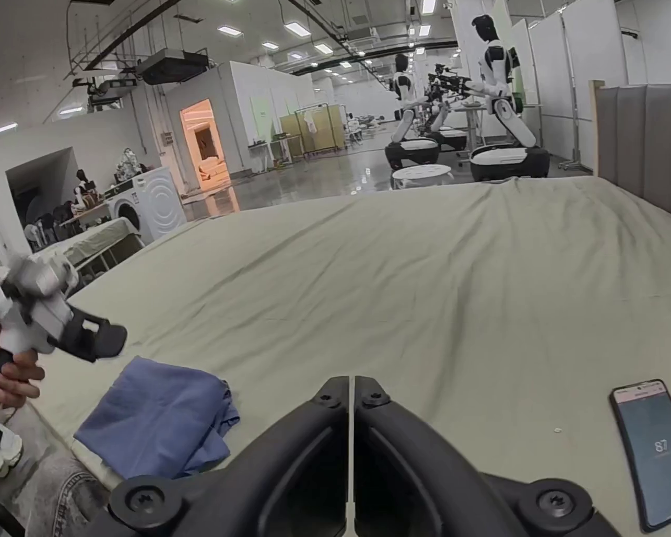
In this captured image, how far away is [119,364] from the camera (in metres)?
0.44

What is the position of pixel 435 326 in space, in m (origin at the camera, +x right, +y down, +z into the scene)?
(0.136, 0.080, 0.386)

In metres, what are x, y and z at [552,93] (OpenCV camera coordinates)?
(2.539, -2.053, 2.435)

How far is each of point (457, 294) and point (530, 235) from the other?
0.27 meters

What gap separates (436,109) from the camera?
4357mm

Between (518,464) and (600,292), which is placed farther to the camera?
(600,292)

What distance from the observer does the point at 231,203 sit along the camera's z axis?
4641 millimetres

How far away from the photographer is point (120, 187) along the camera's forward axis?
7.766 ft

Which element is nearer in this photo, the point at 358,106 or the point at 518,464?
the point at 518,464

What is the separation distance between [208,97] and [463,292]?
26.220 ft

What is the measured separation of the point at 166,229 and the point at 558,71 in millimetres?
4589

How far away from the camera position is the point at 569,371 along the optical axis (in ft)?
0.82

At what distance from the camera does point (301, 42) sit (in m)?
6.38

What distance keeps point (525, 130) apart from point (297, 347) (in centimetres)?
257.4

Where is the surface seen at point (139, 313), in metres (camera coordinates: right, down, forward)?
(-0.474, 0.112, 0.615)

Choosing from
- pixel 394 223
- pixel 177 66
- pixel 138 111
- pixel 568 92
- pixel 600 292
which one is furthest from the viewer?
pixel 138 111

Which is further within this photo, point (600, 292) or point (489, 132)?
point (489, 132)

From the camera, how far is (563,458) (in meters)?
0.17

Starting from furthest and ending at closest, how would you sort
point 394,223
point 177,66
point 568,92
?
point 177,66
point 568,92
point 394,223

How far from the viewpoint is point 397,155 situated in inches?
140.63

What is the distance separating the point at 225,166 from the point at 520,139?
7002 millimetres

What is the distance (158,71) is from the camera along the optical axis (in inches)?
196.38

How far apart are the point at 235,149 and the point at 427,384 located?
7627 mm
